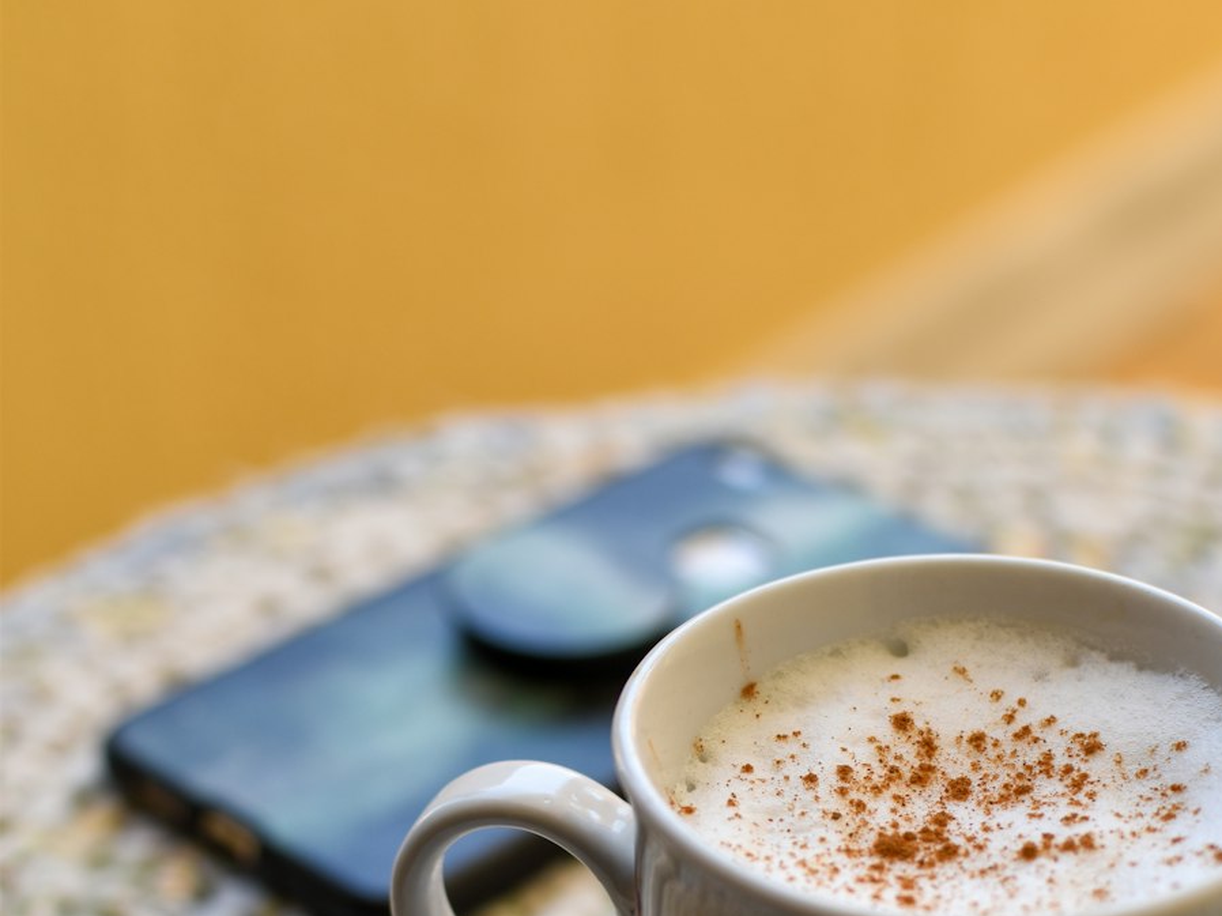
sensor-to-smartphone distance = 54.2 centimetres
the milk foam range from camera = 34.9 centimetres
distance the milk foam seen at <981, 773> to the smartphone seen at <474, 677> = 20.7 centimetres
